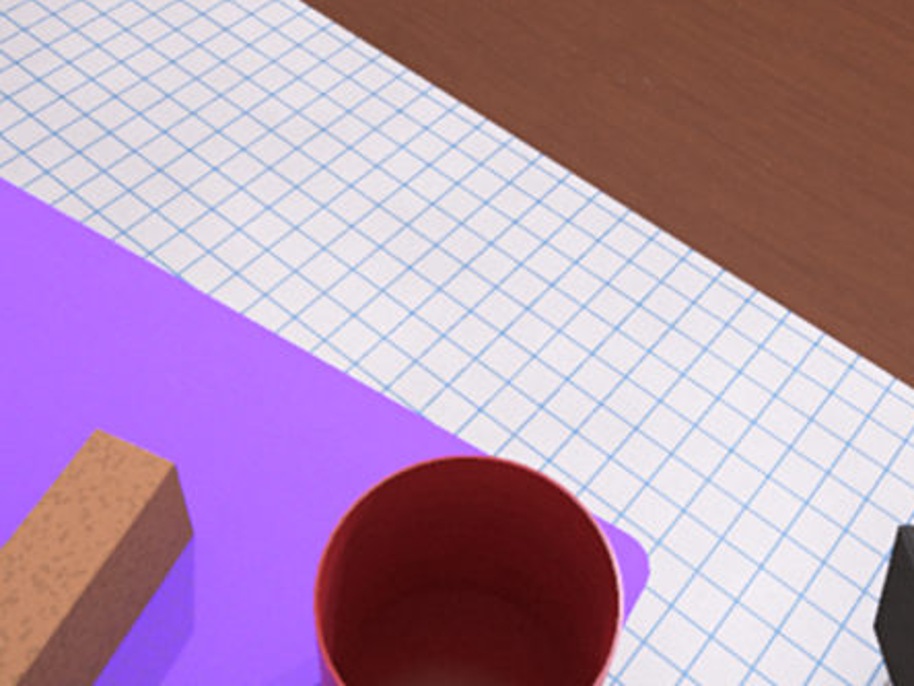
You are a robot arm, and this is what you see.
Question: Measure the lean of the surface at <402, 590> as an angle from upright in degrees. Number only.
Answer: 2

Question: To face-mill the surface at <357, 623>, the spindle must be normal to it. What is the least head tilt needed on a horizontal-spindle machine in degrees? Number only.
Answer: 2

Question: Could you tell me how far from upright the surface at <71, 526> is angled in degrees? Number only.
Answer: 90

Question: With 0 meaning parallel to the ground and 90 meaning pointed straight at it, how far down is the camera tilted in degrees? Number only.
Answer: 55

